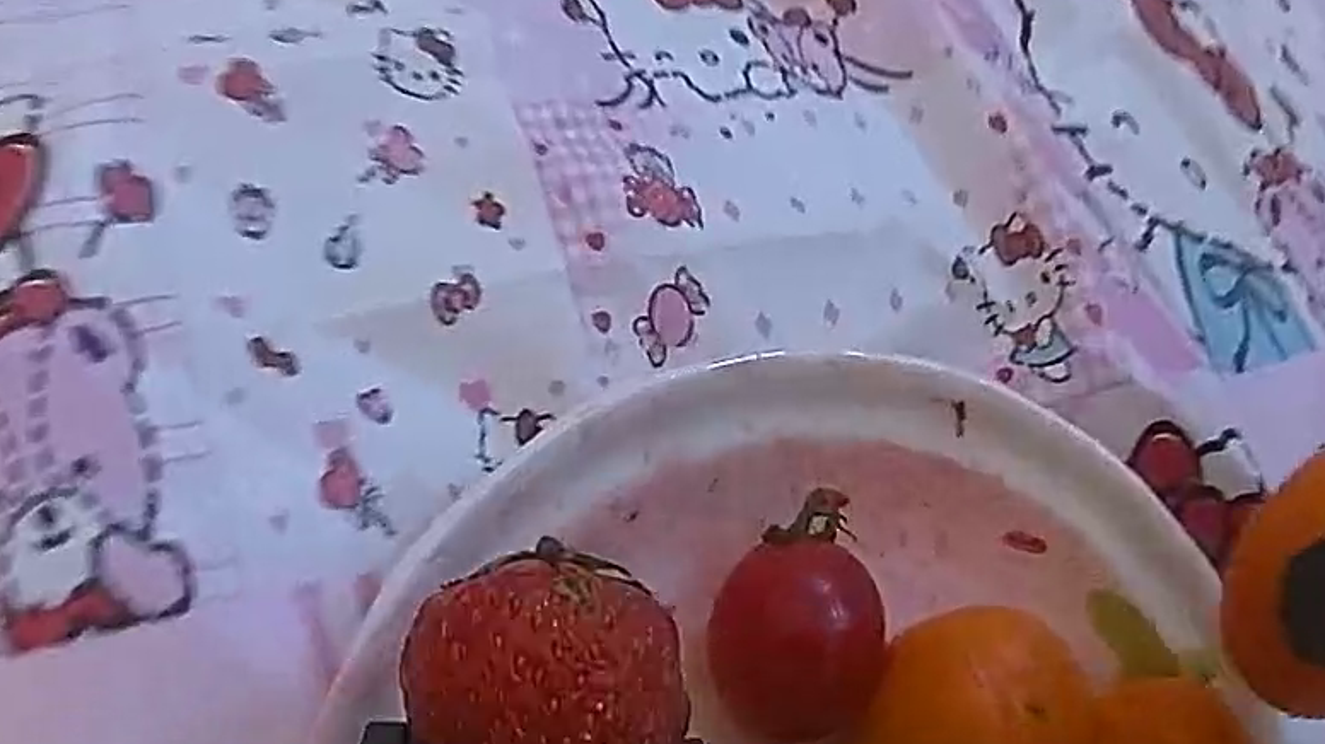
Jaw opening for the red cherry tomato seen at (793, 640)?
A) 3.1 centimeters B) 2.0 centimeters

A

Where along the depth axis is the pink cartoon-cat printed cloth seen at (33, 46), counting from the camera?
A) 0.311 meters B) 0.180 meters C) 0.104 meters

B

